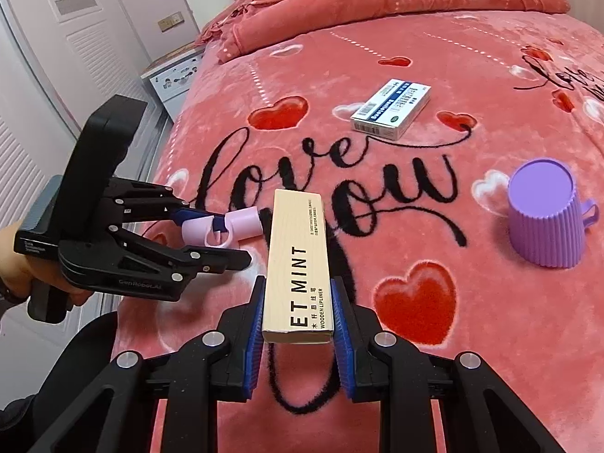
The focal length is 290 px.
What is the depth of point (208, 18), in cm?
146.4
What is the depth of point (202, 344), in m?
0.08
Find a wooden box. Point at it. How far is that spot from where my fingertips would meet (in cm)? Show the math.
Where the fingertips would meet: at (296, 293), depth ≈ 12.9 cm
Wooden box: at (298, 263), depth ≈ 12.1 cm
Forward = object depth - fingertip depth = 12.1 - 12.9 = -0.8 cm
Right of the fingertips ≈ 0.1 cm
Down from the fingertips ≈ -1.6 cm
Straight-line distance = √(forward² + right² + down²) = √((-0.8)² + 0.1² + (-1.6)²) = 1.8 cm
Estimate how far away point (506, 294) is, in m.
0.14
